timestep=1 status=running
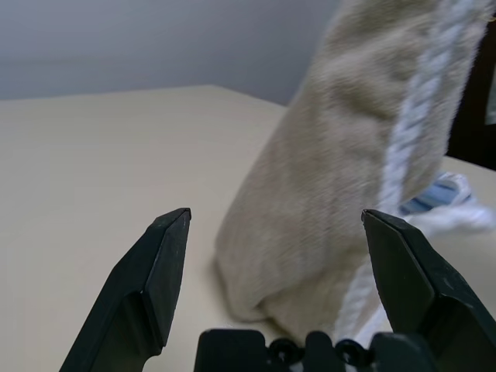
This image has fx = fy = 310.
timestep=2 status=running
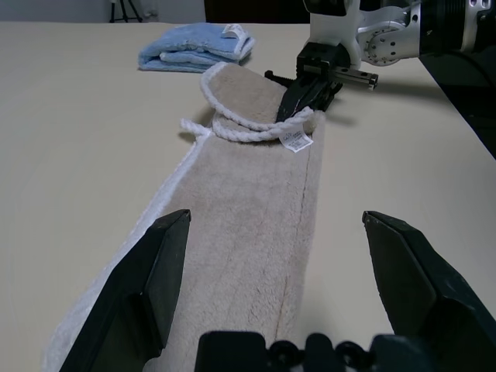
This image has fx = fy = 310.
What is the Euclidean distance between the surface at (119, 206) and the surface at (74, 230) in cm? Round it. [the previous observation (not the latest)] I'd say 6 centimeters.
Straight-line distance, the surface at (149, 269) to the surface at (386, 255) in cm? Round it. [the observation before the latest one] Best guess: 7 centimeters.
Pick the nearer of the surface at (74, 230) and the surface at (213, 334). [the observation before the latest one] It looks like the surface at (213, 334) is nearer.
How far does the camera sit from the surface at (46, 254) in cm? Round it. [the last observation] Looks like 22 centimeters.
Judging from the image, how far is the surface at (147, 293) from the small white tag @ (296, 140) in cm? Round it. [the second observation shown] approx 25 centimeters
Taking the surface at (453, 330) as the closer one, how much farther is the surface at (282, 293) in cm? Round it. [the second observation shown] That's about 11 centimeters.
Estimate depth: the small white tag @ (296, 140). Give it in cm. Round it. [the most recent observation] Depth: 30 centimeters.
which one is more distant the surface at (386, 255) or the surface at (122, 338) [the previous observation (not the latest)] Probably the surface at (386, 255).
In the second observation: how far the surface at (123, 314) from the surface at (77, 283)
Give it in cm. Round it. 15 centimeters or so.
